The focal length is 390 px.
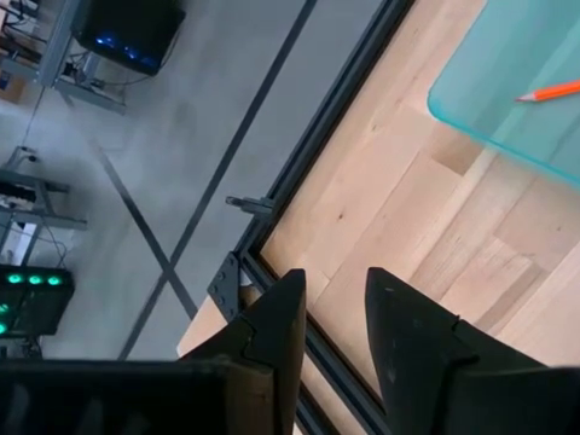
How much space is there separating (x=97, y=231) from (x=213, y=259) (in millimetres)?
1481

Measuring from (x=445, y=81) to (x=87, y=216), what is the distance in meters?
3.329

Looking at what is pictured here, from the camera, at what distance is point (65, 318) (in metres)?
3.095

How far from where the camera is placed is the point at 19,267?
9.784 feet

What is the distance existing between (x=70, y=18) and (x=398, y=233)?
2.834 metres

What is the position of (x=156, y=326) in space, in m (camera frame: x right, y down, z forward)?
(-0.748, 0.615, 2.200)

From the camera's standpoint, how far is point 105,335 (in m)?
2.604

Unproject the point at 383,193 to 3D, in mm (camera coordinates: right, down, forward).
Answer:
(88, -22, 365)

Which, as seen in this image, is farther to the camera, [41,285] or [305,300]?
[41,285]

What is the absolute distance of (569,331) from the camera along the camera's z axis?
0.252 meters

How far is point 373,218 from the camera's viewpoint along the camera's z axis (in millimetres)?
368

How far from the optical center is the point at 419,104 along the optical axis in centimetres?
35.4

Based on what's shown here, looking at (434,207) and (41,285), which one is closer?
(434,207)

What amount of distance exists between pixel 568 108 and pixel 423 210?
0.128 metres

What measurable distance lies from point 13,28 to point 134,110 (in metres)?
0.843

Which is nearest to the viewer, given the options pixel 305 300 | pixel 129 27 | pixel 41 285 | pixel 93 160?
pixel 305 300

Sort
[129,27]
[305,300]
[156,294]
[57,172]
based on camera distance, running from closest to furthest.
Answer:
[305,300]
[156,294]
[129,27]
[57,172]

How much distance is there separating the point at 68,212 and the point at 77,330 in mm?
1079

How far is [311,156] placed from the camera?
42.4 cm

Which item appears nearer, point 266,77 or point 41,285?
point 266,77

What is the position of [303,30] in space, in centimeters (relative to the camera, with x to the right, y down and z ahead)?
(6.4, -84.9, 177.7)

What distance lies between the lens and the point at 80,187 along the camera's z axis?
332.5 cm

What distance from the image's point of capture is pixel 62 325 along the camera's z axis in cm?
310.9
